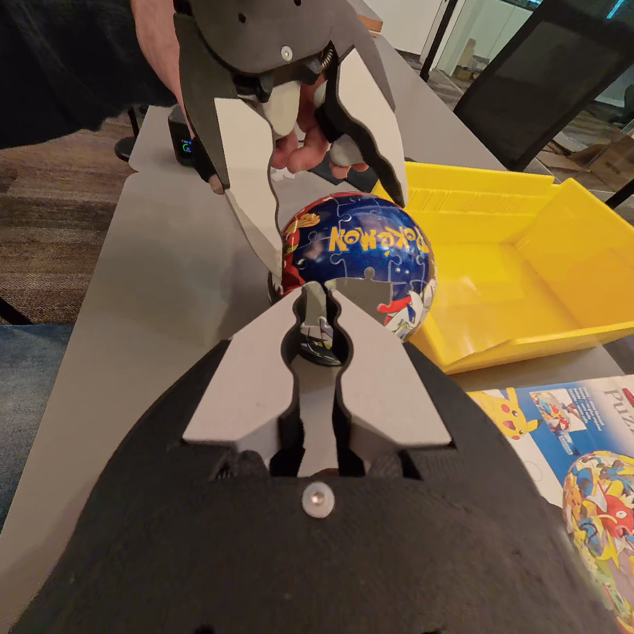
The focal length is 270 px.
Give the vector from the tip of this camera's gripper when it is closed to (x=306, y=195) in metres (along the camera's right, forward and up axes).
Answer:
(-0.016, 0.250, 0.169)

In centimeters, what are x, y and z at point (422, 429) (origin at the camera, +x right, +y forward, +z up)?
(2.6, 6.6, -2.8)

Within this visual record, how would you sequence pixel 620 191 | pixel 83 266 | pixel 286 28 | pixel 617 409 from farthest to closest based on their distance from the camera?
pixel 620 191 > pixel 83 266 > pixel 617 409 > pixel 286 28

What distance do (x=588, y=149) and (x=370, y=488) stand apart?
4.353m

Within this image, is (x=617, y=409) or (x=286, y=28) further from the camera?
(x=617, y=409)

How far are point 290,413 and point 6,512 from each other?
0.933ft

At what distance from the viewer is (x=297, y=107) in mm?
164

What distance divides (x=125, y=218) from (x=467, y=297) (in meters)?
0.411

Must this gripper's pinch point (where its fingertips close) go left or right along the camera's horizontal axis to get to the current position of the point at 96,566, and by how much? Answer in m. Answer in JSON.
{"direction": "left", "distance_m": 0.035}

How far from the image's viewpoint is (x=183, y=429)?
0.215 ft

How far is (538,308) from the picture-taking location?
0.348 metres

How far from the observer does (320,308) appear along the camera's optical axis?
16.0 centimetres

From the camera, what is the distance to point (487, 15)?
3531 millimetres

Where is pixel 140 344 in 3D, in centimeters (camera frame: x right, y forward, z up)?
(-14.7, 22.1, -2.3)

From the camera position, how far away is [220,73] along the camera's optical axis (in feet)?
0.418

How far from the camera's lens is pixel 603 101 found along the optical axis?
13.344ft

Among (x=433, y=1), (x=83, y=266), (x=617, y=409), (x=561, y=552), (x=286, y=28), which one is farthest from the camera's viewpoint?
(x=433, y=1)

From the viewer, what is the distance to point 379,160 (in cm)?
17.2

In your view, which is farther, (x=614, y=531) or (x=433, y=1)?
(x=433, y=1)

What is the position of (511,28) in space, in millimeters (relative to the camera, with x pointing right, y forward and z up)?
(2681, 3670, 3984)

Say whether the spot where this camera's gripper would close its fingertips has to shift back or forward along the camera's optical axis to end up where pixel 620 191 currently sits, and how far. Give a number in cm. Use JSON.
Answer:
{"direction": "forward", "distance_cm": 106.2}

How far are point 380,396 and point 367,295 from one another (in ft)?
0.285

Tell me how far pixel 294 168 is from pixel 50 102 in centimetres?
17.3

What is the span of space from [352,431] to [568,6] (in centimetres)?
141.0

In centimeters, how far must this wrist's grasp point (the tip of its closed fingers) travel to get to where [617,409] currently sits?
26.7

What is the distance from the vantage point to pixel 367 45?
151 millimetres
